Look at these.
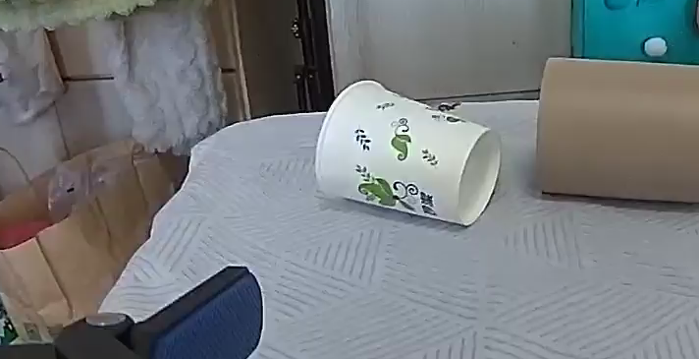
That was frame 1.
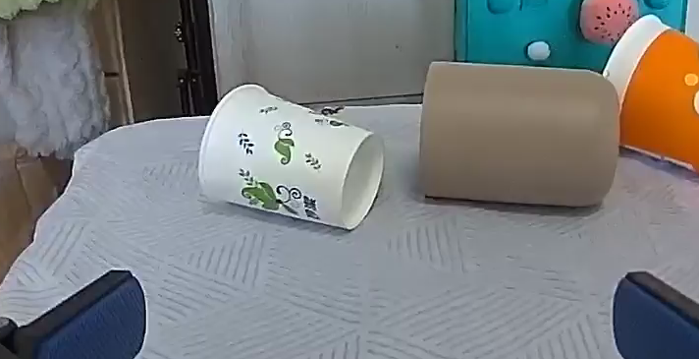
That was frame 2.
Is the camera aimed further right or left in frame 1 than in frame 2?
Left
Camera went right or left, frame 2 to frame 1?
Left
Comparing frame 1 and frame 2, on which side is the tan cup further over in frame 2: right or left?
Left
